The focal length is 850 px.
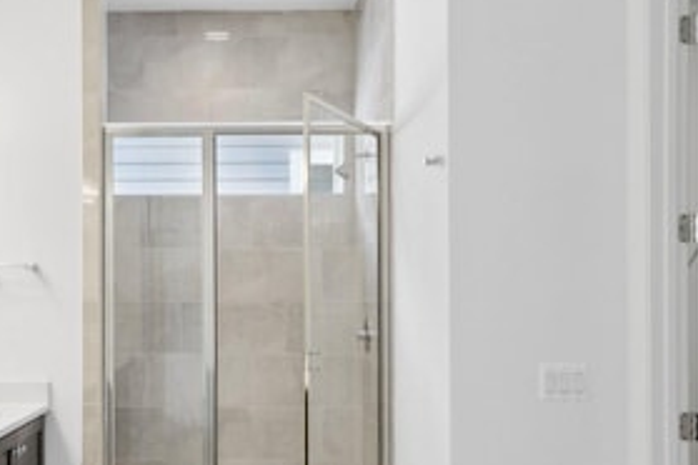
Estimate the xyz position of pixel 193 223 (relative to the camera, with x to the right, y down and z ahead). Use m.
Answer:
(-0.69, -0.04, 3.72)

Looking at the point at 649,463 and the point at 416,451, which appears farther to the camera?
the point at 416,451

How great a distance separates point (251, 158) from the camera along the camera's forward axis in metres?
3.83

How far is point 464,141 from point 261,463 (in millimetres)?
1829

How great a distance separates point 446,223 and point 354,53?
2272 millimetres

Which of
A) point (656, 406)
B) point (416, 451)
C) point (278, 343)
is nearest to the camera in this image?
point (656, 406)

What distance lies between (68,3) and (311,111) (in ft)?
3.98

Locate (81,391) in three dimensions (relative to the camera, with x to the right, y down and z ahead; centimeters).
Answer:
(-115, 68, 346)

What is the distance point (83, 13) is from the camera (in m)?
3.62

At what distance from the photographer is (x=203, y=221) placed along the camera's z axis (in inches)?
147

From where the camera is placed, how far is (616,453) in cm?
272

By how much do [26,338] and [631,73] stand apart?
249cm

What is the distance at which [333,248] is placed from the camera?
3506mm

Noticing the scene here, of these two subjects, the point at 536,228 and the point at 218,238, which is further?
the point at 218,238

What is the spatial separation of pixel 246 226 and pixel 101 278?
69 cm

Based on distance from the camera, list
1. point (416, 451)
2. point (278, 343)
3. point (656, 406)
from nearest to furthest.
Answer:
point (656, 406)
point (416, 451)
point (278, 343)

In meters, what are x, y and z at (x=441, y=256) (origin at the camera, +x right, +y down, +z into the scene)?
(0.29, 0.08, 2.86)

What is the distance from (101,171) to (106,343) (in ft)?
2.44

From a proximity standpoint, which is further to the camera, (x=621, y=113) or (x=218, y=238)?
(x=218, y=238)

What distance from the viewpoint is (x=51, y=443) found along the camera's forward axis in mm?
3420

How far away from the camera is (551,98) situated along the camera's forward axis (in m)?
2.81

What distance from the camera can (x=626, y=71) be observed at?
9.23 feet

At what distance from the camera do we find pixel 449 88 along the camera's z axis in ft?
9.20
